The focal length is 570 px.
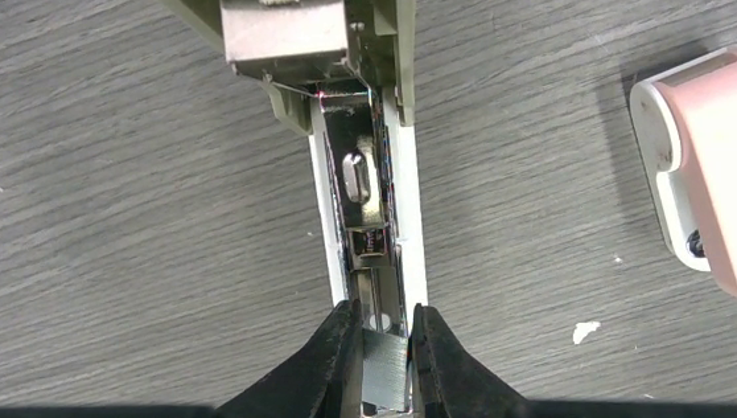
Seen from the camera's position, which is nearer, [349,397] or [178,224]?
[349,397]

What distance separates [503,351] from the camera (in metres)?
0.191

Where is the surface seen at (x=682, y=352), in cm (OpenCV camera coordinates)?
(10.8, 4.9, 18.8)

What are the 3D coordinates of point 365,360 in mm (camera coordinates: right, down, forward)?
(-1, 40, 148)

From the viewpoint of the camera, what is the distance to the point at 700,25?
15.8cm

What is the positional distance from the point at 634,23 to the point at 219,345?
163 millimetres

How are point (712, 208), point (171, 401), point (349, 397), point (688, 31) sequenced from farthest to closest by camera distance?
point (171, 401), point (688, 31), point (712, 208), point (349, 397)

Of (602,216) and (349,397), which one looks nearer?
(349,397)

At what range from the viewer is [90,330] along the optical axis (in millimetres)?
195

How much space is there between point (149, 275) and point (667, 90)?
16.2 centimetres

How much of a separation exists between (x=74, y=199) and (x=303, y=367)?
12.0 centimetres

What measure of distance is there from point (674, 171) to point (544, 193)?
0.119 feet

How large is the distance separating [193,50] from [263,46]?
4.13 inches

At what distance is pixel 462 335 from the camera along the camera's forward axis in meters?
0.190

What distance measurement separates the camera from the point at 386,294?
0.153 m

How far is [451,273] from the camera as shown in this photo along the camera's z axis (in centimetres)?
18.3

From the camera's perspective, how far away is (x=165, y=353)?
0.645 ft

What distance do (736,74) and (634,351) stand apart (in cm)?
9.7

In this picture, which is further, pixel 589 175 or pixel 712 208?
pixel 589 175

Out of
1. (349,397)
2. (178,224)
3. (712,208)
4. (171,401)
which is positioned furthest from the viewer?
(171,401)

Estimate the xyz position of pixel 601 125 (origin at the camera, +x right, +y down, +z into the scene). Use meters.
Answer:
(0.069, -0.025, 0.167)

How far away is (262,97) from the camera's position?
169 mm

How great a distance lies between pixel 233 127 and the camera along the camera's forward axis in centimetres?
17.2
